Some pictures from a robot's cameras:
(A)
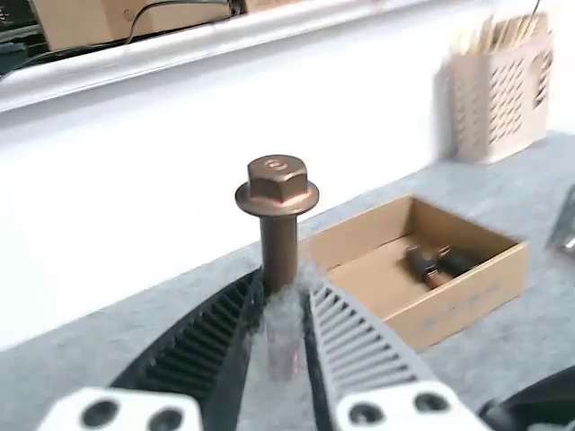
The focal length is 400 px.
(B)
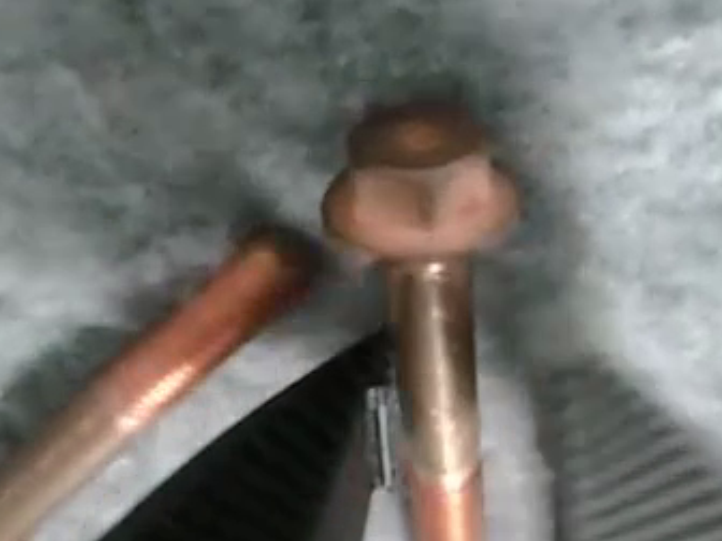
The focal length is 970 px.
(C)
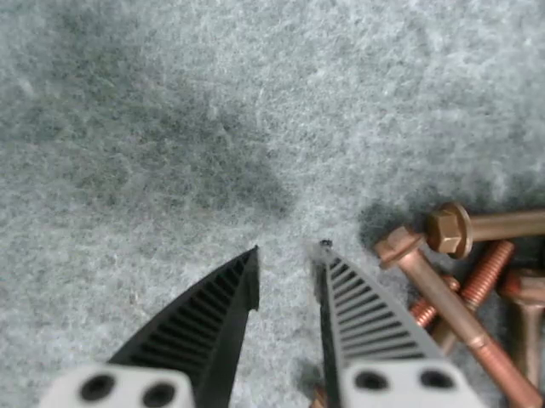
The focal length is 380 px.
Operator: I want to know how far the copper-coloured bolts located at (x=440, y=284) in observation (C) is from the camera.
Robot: About 13.6 cm.
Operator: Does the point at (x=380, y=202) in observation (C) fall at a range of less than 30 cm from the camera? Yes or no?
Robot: Yes
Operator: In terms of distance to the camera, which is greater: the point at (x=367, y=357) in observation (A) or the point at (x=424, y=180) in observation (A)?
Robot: The point at (x=424, y=180) in observation (A), it's more distant.
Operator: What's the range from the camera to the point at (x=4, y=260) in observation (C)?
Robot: It's roughly 14.8 cm from the lens.
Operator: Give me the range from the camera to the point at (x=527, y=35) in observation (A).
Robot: About 59.9 cm from the camera.
